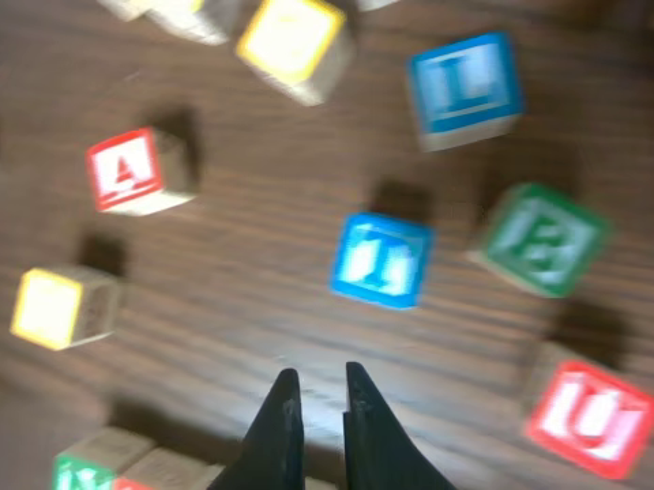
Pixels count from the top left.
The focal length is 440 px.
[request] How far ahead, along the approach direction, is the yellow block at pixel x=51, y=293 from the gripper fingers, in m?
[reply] 0.096 meters
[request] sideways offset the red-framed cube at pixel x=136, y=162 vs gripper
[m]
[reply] left 0.073 meters
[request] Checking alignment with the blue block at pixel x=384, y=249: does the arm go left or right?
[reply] right
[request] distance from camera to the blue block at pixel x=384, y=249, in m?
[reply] 0.160 meters
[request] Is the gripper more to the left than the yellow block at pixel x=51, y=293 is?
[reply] no
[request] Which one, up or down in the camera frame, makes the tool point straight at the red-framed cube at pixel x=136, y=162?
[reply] up
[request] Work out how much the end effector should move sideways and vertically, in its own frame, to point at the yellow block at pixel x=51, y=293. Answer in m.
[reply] left 0.115 meters, down 0.031 meters
